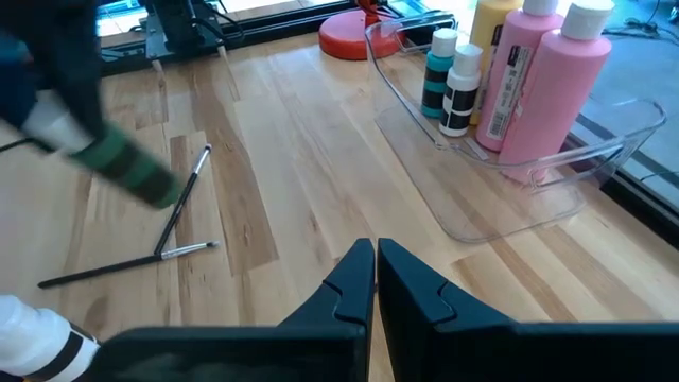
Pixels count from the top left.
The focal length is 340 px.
Taking depth into account, the tiny bottle at pixel (463, 81) and the yellow-orange bottle at pixel (486, 22) are 5.9 cm apart.
Lengthwise, the tiny bottle at pixel (463, 81) comes in at around 10.3 cm.
Measured across, the tiny bottle at pixel (463, 81) comes to 3.2 cm.
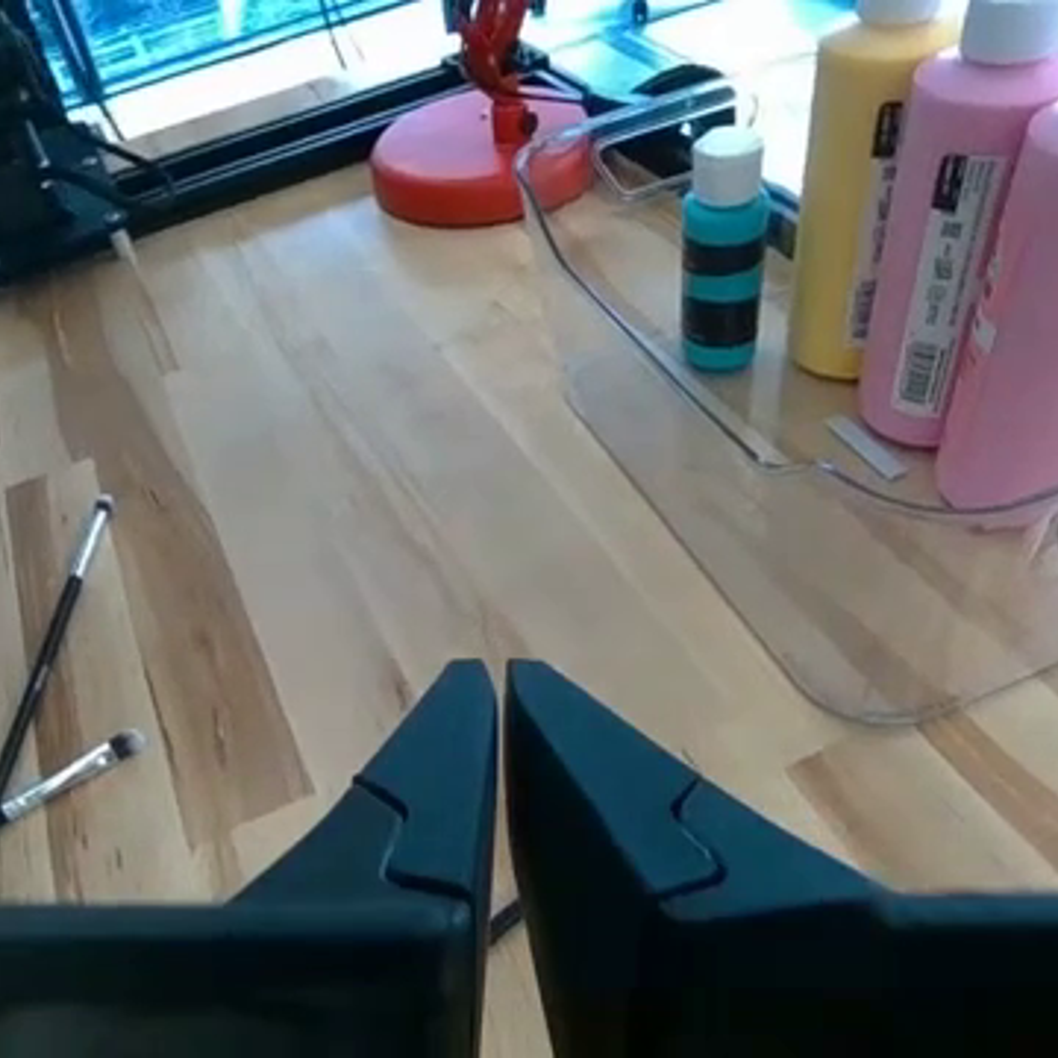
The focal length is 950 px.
Taking depth into account, the tiny bottle at pixel (724, 210) and the yellow bottle at pixel (874, 54) are 7.5 cm apart.
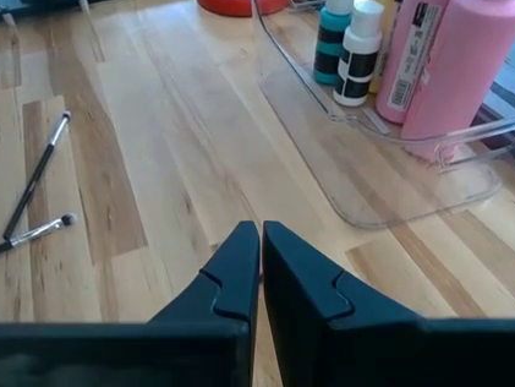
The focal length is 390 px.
Taking depth into account, the small teal bottle at pixel (339, 0) and the tiny bottle at pixel (361, 43) are 4.9 cm apart.
